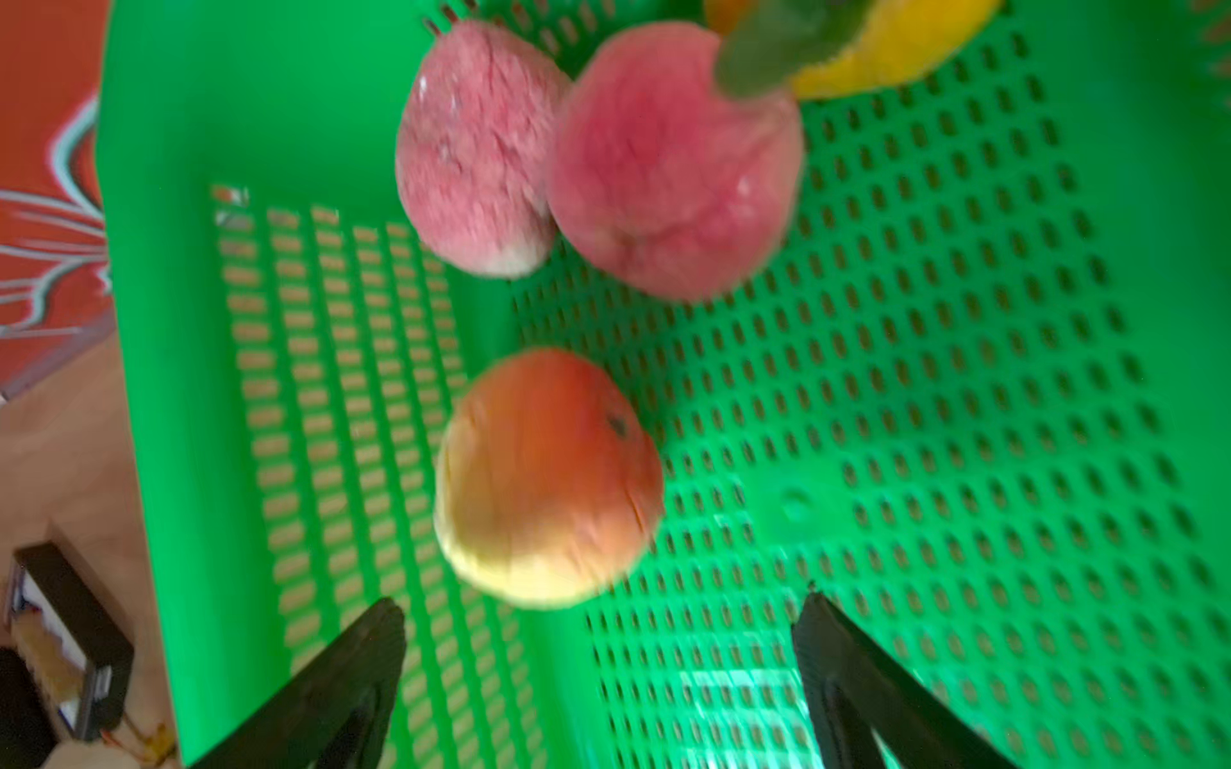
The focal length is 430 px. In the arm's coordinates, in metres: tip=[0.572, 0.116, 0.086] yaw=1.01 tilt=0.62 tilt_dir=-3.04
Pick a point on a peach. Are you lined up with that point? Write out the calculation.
Peach: at (673, 164)
Going straight down, the gripper lands at: (671, 537)
Error right in the image ≈ 0.014 m
Error up in the image ≈ 0.093 m
Image right, in the arm's axes = (cos(yaw), sin(yaw)) = (cos(1.01), sin(1.01)) = (0.532, 0.847)
Image up, in the arm's axes = (-sin(yaw), cos(yaw)) = (-0.847, 0.532)
Move = error right × image right + error up × image up = 0.014 × (0.532, 0.847) + 0.093 × (-0.847, 0.532) = (-0.071, 0.061) m
New position = tip + move = (0.572, 0.116) + (-0.071, 0.061) = (0.501, 0.177) m
Distance to move = √((-0.071)² + 0.061²) = 0.094 m
Lined up (within 0.02 m)? 0.094 ≥ 0.02, so no
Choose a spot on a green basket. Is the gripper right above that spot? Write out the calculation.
Green basket: at (938, 420)
Going straight down, the gripper lands at: (671, 537)
Error right in the image ≈ 0.074 m
Error up in the image ≈ 0.040 m
Image right, in the arm's axes = (cos(yaw), sin(yaw)) = (cos(1.01), sin(1.01)) = (0.532, 0.847)
Image up, in the arm's axes = (-sin(yaw), cos(yaw)) = (-0.847, 0.532)
Move = error right × image right + error up × image up = 0.074 × (0.532, 0.847) + 0.040 × (-0.847, 0.532) = (0.005, 0.084) m
New position = tip + move = (0.572, 0.116) + (0.005, 0.084) = (0.577, 0.200) m
Distance to move = √(0.005² + 0.084²) = 0.084 m
Lined up (within 0.02 m)? 0.084 ≥ 0.02, so no
